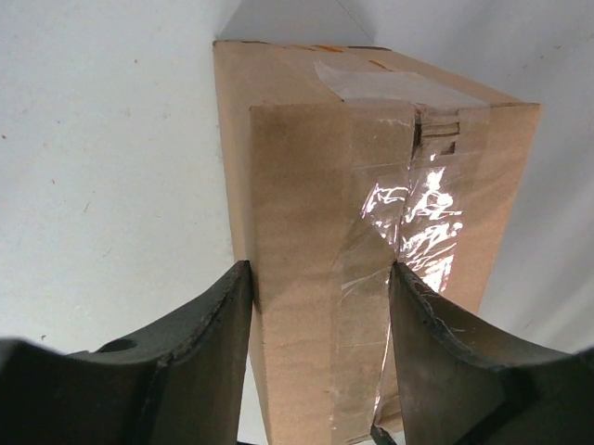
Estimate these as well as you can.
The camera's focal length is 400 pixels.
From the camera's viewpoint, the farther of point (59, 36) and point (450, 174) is point (59, 36).
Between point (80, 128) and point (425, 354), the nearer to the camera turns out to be point (425, 354).
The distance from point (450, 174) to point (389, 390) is 102mm.
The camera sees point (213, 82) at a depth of 207mm.
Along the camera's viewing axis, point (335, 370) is 157mm out.
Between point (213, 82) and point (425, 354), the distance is 170mm.
